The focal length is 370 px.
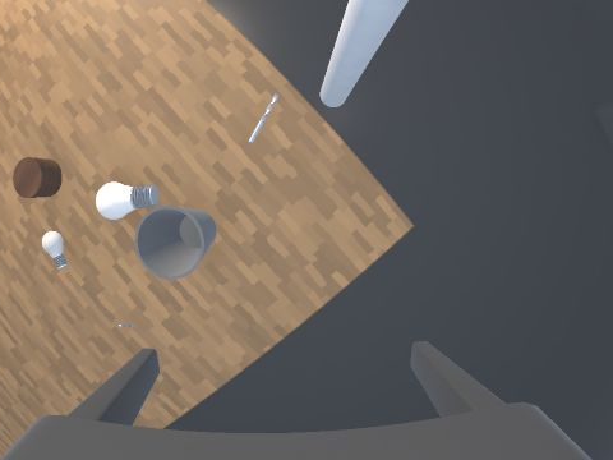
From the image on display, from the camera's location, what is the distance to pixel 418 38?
1181 mm

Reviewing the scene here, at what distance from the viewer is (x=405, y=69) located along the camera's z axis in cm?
119.2

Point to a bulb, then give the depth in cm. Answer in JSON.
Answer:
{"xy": [124, 199], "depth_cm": 38.0}

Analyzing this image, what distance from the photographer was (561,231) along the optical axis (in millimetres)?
1286

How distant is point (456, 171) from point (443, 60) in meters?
0.415

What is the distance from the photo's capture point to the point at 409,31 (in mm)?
1176

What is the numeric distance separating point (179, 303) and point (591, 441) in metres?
2.393

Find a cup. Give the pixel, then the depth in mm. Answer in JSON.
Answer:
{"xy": [174, 240], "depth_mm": 400}

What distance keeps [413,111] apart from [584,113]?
0.853 metres

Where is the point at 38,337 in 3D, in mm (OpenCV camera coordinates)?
(-397, 163, 430)

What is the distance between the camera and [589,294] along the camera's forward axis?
1328 millimetres

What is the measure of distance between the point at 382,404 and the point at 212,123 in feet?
4.238

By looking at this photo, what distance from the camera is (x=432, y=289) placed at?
128.1 cm

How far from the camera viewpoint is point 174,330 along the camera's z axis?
0.437m

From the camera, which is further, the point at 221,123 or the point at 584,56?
the point at 584,56

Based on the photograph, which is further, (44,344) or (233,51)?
(44,344)

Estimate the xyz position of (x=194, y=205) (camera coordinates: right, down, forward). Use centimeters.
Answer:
(-13.2, -3.0, 42.2)

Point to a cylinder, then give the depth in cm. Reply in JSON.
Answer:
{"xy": [37, 178], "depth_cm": 36.2}

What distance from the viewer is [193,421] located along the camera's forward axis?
51.16 inches

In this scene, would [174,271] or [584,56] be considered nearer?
[174,271]
